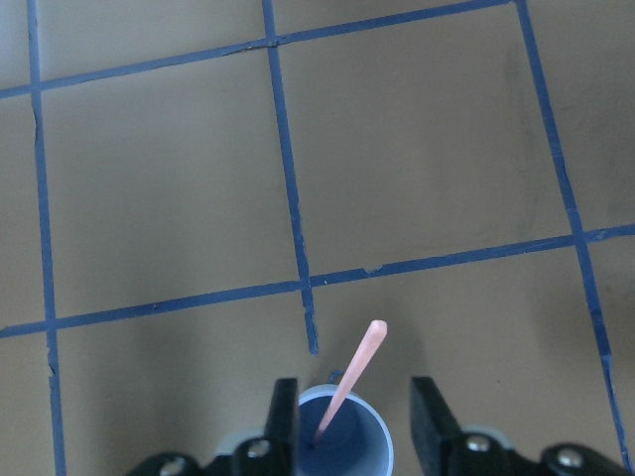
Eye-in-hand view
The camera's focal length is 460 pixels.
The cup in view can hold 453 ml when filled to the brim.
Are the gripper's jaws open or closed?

Open

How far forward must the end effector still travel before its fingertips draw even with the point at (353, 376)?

87 millimetres

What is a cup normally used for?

A cup is normally used for holding drinks.

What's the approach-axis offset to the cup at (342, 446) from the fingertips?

206 millimetres

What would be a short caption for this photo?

Pink stick in a cup below a robot gripper

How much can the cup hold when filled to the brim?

The cup can hold 453 ml when filled to the brim.

